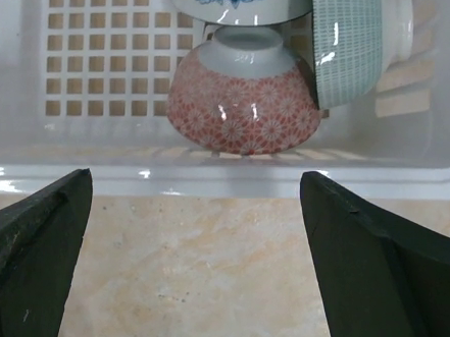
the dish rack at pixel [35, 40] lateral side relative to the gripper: left
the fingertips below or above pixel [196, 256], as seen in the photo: above
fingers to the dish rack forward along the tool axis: 20.9 cm
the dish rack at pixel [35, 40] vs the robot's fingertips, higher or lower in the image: higher
